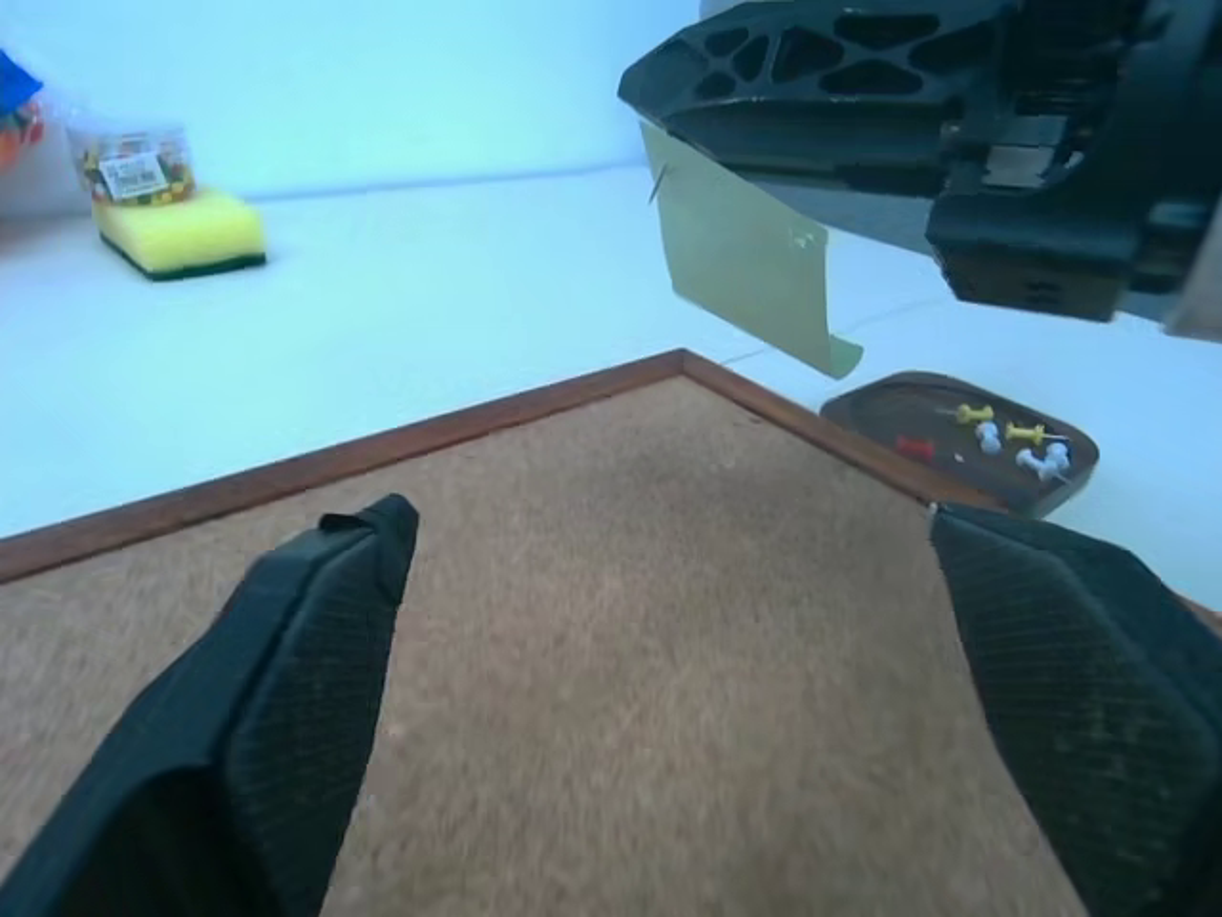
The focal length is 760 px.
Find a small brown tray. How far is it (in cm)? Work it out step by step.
Location: (879, 407)
Edge pixels: (871, 384), (1079, 488)
Size in pixels = sqrt((1079 - 871)^2 + (488 - 384)^2) = 233 px
Physical size: about 9.1 cm
Depth = focal length * physical size / size in pixels = 760 * 9.1 / 233 = 29.7 cm
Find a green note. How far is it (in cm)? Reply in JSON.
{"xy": [745, 249], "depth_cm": 16.2}
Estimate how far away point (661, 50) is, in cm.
13.7
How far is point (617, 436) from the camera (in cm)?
27.5
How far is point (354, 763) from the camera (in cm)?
8.1
